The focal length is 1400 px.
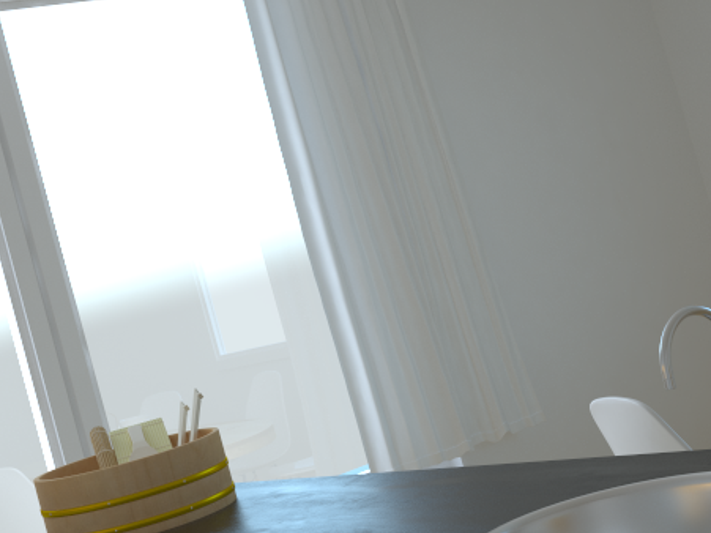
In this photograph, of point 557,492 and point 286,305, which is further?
point 286,305

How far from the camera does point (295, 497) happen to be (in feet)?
8.30

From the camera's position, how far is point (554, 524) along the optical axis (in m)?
1.86

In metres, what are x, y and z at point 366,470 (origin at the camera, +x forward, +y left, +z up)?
(4.79, -0.03, -0.69)

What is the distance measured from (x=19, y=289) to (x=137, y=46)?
950mm

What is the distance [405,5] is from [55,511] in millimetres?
2942

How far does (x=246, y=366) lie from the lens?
4564 millimetres

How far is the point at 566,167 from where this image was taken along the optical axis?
5526mm

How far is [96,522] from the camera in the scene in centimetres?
253

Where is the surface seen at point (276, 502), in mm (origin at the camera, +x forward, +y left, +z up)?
(2531, 143, -425)

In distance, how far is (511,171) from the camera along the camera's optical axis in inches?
210

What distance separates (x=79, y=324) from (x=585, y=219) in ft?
7.26

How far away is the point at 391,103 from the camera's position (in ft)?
16.1

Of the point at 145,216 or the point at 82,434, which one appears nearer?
the point at 82,434

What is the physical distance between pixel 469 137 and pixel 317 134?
30.1 inches

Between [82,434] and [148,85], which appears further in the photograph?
[148,85]

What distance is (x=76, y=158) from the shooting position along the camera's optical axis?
4298 mm

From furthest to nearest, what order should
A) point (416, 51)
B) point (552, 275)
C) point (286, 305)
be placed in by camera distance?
1. point (552, 275)
2. point (416, 51)
3. point (286, 305)

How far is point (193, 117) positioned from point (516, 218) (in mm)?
1374

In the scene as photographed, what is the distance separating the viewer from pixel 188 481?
8.43 ft

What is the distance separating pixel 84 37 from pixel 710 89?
109 inches

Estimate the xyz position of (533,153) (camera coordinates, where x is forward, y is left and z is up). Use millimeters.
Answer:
(5430, -672, 432)

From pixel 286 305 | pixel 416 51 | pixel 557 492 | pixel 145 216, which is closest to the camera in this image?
pixel 557 492
